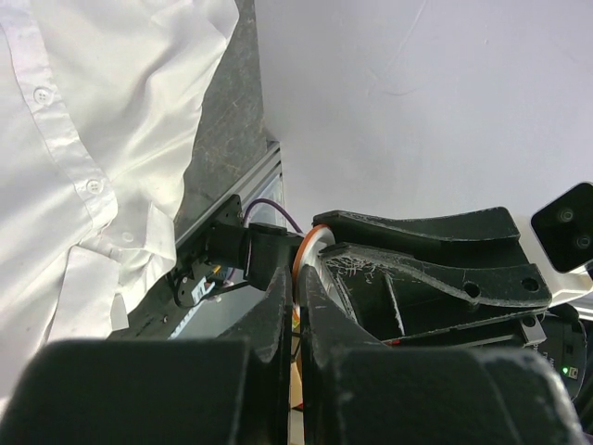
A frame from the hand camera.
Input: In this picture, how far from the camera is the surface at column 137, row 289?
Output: The surface at column 137, row 289 sits about 407 millimetres away.
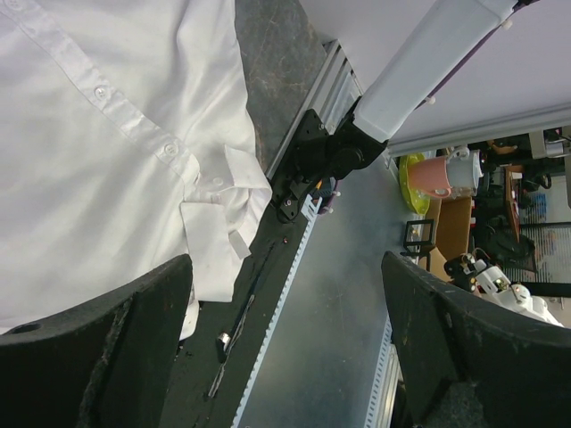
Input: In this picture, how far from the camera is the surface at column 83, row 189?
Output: The surface at column 83, row 189 sits about 299 millimetres away.
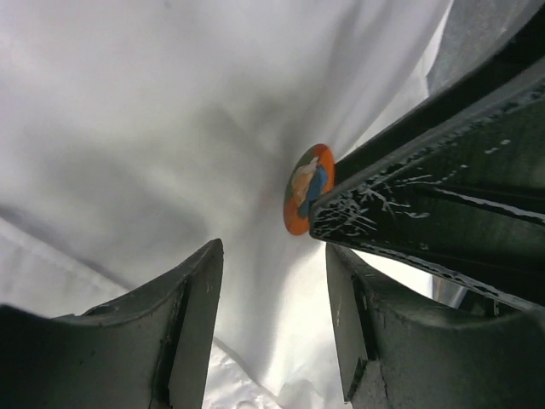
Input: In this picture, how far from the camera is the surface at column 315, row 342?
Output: The surface at column 315, row 342 sits about 187 millimetres away.
